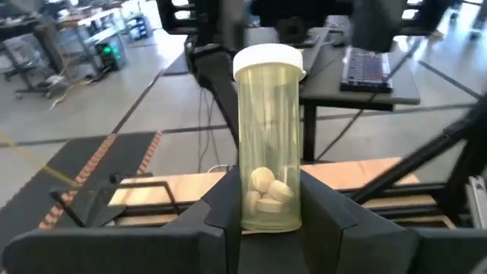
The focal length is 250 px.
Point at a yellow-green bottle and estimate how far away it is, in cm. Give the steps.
Pixel: (268, 149)
Endpoints: (267, 43), (278, 232)
Size in the image = √((278 − 267)² + (232 − 43)²) = 189 px
Physical size ≈ 6.3 cm
Distance = focal length × physical size ÷ size in the image = 250 × 6.3 ÷ 189 = 8.3 cm
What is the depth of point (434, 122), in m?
2.14
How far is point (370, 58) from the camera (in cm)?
93.5
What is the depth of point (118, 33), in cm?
454.0
